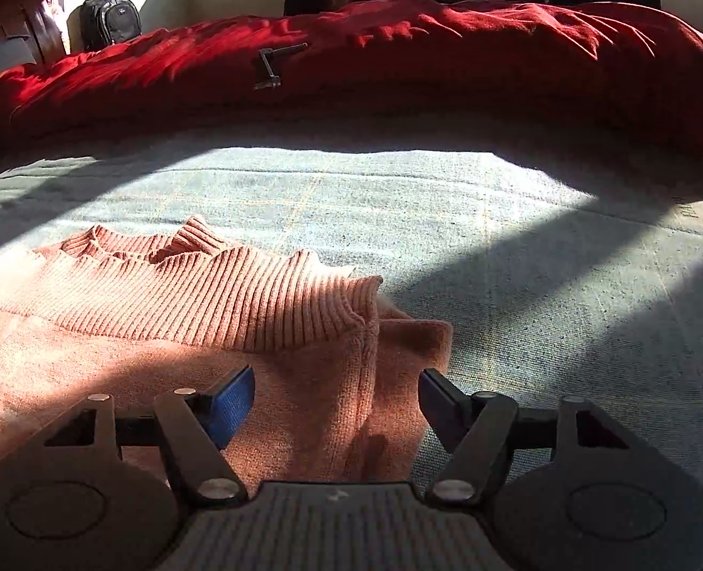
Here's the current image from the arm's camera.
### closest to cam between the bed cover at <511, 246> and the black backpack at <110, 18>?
bed cover

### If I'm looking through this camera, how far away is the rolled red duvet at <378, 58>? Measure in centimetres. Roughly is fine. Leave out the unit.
46

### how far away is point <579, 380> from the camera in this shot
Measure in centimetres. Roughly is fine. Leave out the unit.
19

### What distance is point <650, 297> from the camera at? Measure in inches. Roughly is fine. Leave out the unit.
9

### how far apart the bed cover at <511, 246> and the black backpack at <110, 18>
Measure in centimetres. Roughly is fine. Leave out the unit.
186

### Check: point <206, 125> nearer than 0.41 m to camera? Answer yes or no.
no

